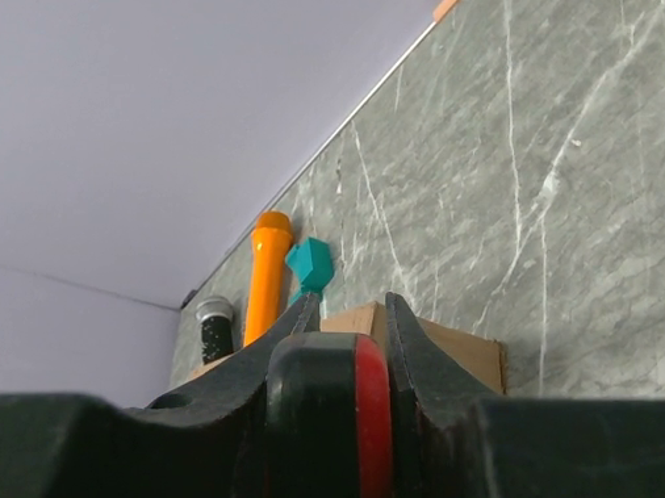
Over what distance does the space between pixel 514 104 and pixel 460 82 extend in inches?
3.36

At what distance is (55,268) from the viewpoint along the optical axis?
35.66 inches

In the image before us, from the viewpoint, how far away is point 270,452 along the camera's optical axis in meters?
0.079

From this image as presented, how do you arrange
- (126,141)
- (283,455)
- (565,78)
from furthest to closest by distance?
(126,141) > (565,78) > (283,455)

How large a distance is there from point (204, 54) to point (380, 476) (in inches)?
23.40

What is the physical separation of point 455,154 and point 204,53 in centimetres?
33.1

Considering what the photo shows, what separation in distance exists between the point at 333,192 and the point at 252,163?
179mm

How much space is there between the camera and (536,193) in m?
0.337

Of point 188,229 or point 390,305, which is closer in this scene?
point 390,305

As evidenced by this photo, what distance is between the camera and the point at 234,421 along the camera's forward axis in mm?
65

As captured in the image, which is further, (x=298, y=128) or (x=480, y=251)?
(x=298, y=128)

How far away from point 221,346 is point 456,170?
1.279 ft

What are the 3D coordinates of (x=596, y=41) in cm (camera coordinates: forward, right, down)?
(33.5, 18.0, -14.2)

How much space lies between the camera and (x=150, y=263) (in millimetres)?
912

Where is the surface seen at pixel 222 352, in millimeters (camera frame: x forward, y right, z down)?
(656, -135, 129)

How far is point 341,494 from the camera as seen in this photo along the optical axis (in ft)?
0.259

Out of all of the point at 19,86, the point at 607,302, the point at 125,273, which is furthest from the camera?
the point at 125,273

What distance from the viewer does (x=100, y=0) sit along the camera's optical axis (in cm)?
54.1

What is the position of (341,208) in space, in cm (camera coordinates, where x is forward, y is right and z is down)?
(57.2, 1.0, -4.5)

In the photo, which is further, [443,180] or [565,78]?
[443,180]

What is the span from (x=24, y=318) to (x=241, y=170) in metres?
0.443

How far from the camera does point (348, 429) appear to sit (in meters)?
0.080

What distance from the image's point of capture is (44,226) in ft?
2.694
